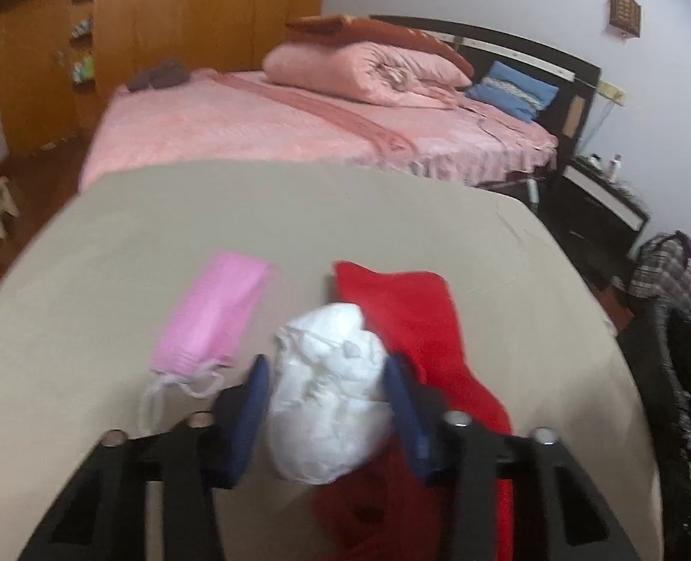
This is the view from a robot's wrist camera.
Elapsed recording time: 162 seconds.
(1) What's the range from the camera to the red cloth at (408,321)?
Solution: Its depth is about 160 millimeters.
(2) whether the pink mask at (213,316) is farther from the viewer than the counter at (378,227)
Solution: no
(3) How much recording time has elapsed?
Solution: 162 seconds.
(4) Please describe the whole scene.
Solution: A pale tabletop in a bedroom holds a pink face mask, a crumpled white item and a red cloth, with dark gripper fingers reaching in from the bottom edge. Behind the table is a bed with pink bedding and a blue pillow. A dark nightstand stands beside the bed, and there is wooden furniture at the back left.
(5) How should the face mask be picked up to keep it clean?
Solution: By its ear loops.
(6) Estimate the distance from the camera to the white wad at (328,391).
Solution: I'd estimate 105 millimeters.
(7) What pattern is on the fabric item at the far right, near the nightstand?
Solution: A plaid or checked pattern.
